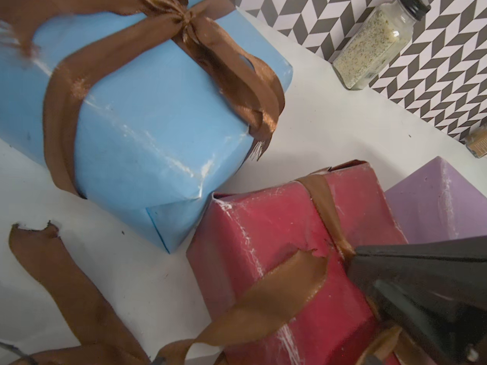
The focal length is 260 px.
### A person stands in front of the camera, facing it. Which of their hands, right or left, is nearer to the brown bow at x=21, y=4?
right

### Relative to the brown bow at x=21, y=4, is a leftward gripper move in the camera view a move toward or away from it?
toward

